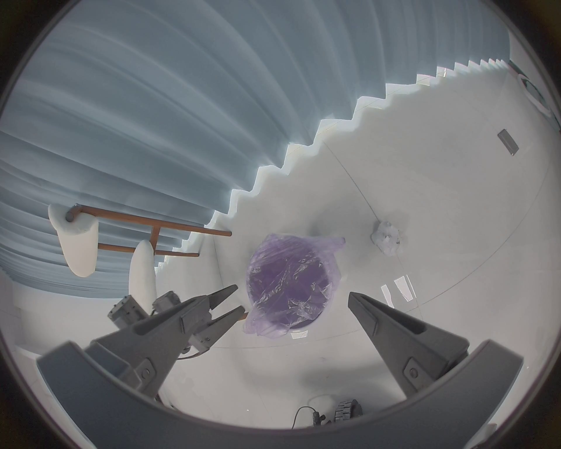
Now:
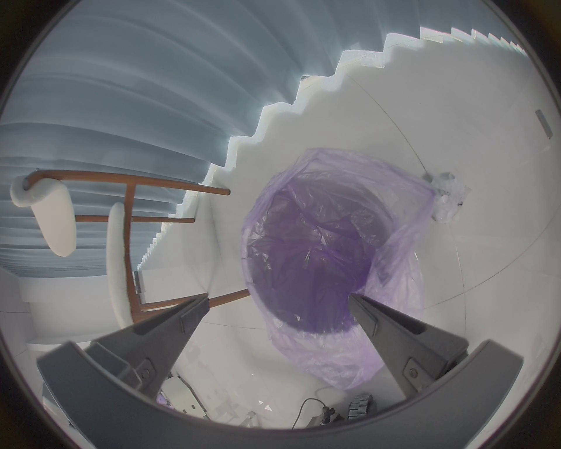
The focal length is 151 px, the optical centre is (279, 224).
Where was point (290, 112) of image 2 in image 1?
[280, 173]
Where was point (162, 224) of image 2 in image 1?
[165, 256]
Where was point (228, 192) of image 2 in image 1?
[230, 234]
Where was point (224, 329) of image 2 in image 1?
[224, 350]
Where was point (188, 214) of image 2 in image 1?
[193, 249]
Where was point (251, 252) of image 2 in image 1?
[253, 282]
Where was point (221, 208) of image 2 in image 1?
[223, 245]
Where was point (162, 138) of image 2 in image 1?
[180, 190]
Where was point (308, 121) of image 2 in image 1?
[292, 182]
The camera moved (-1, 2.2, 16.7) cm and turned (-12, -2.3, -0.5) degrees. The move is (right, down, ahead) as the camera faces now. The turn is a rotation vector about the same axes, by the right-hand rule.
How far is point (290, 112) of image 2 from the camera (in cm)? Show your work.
Same point in image 1: (280, 173)
Lens distortion: too large to triangulate
Depth by eye ≈ 49.1 cm
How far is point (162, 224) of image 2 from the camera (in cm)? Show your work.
Same point in image 1: (165, 256)
Lens distortion: too large to triangulate
Depth by eye ≈ 110.4 cm
